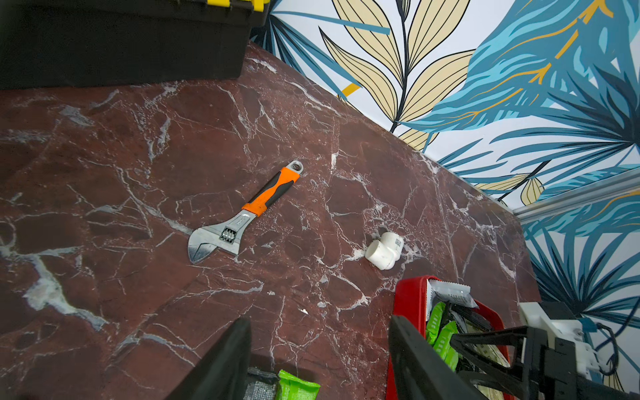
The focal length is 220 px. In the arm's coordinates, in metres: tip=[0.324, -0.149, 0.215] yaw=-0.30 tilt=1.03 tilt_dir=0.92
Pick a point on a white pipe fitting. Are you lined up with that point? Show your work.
White pipe fitting: pixel (385, 249)
Going straight down, the gripper lands at: (229, 323)
Offset right in the image ≈ 0.209 m
Offset up in the image ≈ 0.095 m
Image right, in the arm's axes = (cos(yaw), sin(yaw)) = (cos(-0.30), sin(-0.30)) = (0.955, -0.296)
Image up, in the arm's axes = (-sin(yaw), cos(yaw)) = (0.296, 0.955)
Move = offset right × image right + offset up × image up = 0.209 × (0.955, -0.296) + 0.095 × (0.296, 0.955) = (0.228, 0.029) m
New position = tip + move = (0.324, -0.149) + (0.228, 0.029) = (0.552, -0.120) m
Distance to move = √(0.228² + 0.029²) = 0.230 m
Lined up (within 0.02 m)? 0.230 ≥ 0.02, so no
